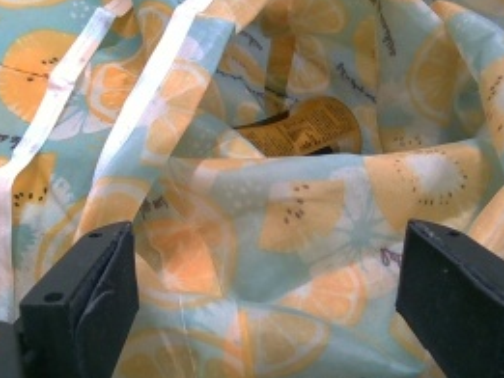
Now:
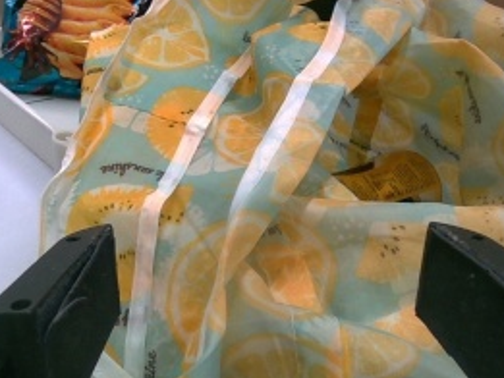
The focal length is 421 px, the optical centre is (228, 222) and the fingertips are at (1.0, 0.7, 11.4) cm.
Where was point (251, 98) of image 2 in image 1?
[133, 40]
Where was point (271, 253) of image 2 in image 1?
[160, 229]
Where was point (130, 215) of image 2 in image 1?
out of view
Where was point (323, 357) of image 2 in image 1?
[220, 350]
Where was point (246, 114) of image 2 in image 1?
[126, 61]
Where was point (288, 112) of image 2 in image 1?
[166, 52]
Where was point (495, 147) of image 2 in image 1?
[410, 82]
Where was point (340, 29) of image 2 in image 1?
out of view
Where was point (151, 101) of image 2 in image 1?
[1, 49]
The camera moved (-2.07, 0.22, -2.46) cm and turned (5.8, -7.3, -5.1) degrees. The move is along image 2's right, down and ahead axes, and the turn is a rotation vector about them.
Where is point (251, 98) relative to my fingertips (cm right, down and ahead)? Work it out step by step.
In image 1: (133, 40)
Lens distortion: small
Without the rotation = (133, 40) rotated by (-5.8, 7.3, 5.1) degrees = (204, 86)
Disparity in x = 204 - 251 = -47 px
Pixels from centre = 204 - 228 = -24 px
Depth = (focal length * move right - pixels from centre * move ahead) / disparity = (421 * (-2.07) - (-24) * (-2.46)) / (-47) = (-871.47 - 59.04) / (-47) = -930.51 / (-47) = 19.8 cm
Right of the camera = (x - centre x) * depth / focal length = (251 - 228) * 19.8 / 421 = 1.1 cm
Down from the camera = (y - centre y) * depth / focal length = (98 - 222) * 19.8 / 421 = -5.8 cm
From the fingertips = (right, down, depth) - fingertips = (1.1, -5.8, 19.8) - (1.0, 0.7, 11.4) = (0.1, -6.5, 8.4) cm
Is that point where the fingertips would close? no
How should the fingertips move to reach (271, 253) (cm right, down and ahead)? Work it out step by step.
In image 1: (160, 229)
Lens distortion: small
Without the rotation = (160, 229) rotated by (-5.8, 7.3, 5.1) degrees = (212, 268)
Disparity in x = 212 - 271 = -59 px
Pixels from centre = 212 - 228 = -16 px
Depth = (focal length * move right - pixels from centre * move ahead) / disparity = (421 * (-2.07) - (-16) * (-2.46)) / (-59) = (-871.47 - 39.36) / (-59) = -910.83 / (-59) = 15.4 cm
Right of the camera = (x - centre x) * depth / focal length = (271 - 228) * 15.4 / 421 = 1.6 cm
Down from the camera = (y - centre y) * depth / focal length = (253 - 222) * 15.4 / 421 = 1.1 cm
From the fingertips = (right, down, depth) - fingertips = (1.6, 1.1, 15.4) - (1.0, 0.7, 11.4) = (0.6, 0.4, 4.0) cm
Is that point where the fingertips would close? no
